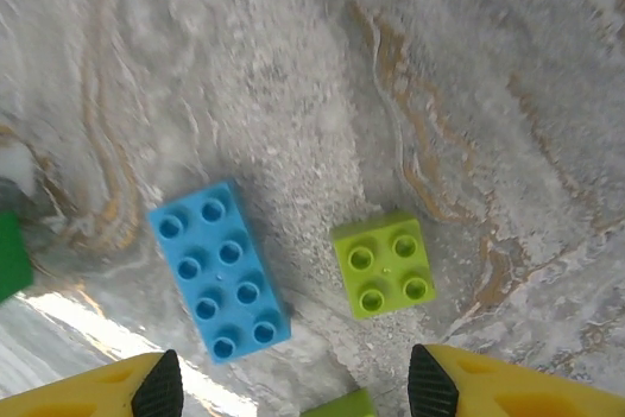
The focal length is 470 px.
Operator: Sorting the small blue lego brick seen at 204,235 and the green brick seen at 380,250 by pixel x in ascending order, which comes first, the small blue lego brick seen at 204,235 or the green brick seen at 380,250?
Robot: the small blue lego brick
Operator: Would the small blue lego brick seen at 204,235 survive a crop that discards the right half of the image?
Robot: yes
